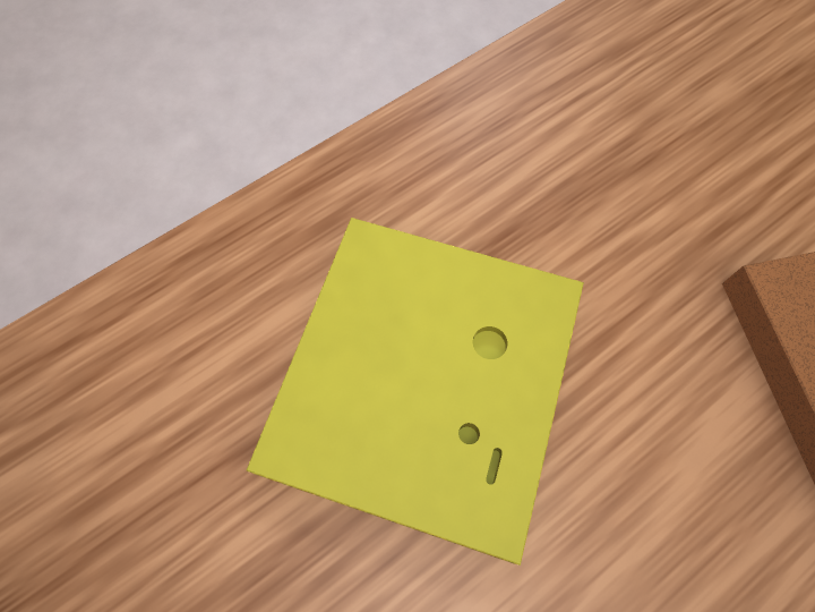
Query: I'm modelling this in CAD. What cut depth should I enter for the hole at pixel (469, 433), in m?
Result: 0.010 m
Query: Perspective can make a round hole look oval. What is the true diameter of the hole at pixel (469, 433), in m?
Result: 0.010 m
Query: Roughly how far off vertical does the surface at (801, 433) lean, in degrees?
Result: 0 degrees
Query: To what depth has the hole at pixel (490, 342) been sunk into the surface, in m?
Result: 0.007 m
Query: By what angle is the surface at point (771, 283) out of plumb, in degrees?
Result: 90 degrees
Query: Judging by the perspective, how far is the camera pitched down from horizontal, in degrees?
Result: 67 degrees
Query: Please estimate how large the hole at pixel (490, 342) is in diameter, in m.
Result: 0.018 m
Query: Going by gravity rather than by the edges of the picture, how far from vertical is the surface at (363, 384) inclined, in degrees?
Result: 90 degrees
